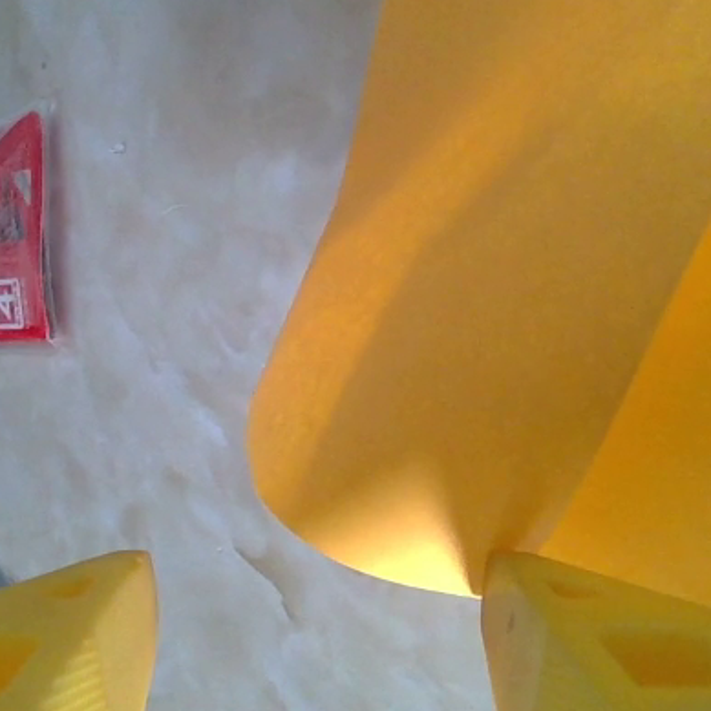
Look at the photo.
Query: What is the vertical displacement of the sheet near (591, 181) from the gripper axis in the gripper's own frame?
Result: Up: 4.5 cm.
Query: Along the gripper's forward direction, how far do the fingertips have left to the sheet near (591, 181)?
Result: Roughly 3.4 cm.
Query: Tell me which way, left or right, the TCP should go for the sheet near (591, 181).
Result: Right.
